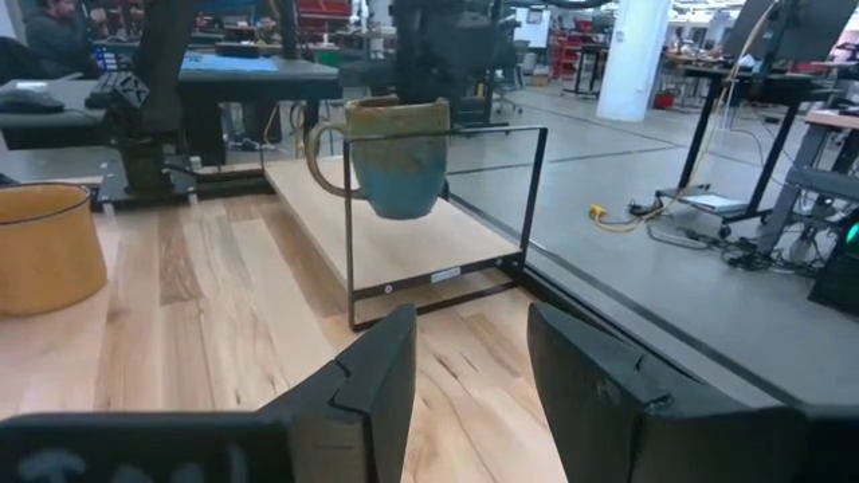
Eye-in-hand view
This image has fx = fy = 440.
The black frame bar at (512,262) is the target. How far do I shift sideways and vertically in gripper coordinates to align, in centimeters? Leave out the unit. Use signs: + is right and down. 8.0, 13.6
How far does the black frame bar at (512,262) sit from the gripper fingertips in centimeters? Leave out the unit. 38.8
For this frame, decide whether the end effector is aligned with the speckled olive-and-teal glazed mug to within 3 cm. No
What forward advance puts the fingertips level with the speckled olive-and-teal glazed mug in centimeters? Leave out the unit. 32.2
